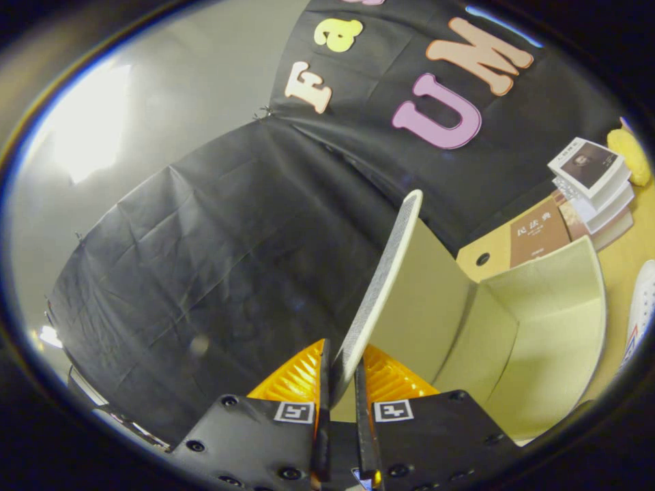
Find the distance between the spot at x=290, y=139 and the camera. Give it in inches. 44.3 inches.
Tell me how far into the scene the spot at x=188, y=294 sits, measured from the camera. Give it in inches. 25.3 inches.
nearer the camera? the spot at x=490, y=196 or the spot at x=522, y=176 The spot at x=522, y=176.
